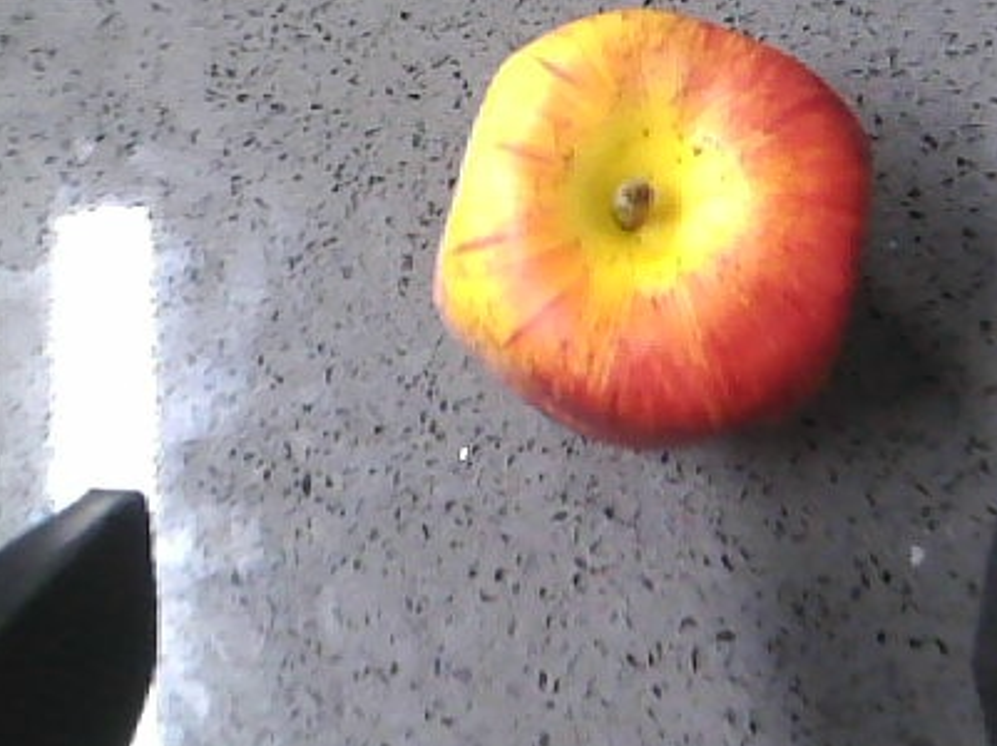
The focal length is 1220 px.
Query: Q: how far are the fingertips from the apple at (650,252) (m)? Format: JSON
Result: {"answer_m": 0.07}
